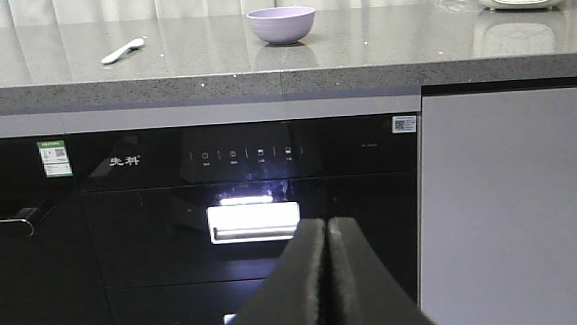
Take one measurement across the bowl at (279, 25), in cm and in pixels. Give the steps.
Real span ≈ 11.2 cm
Edge pixels: (251, 27), (311, 24)
Span in the image = √((311 - 251)² + (27 - 24)²) = 60 px
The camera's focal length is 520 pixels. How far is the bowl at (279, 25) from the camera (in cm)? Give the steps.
Depth = focal length × real span / span in the image = 520 × 11.2 / 60 = 97.1 cm
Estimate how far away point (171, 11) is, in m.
1.406
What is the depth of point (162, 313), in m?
0.997
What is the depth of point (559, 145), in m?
0.868
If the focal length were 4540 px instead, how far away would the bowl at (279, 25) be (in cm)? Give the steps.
Depth = focal length × real span / span in the image = 4540 × 11.2 / 60 = 847.5 cm
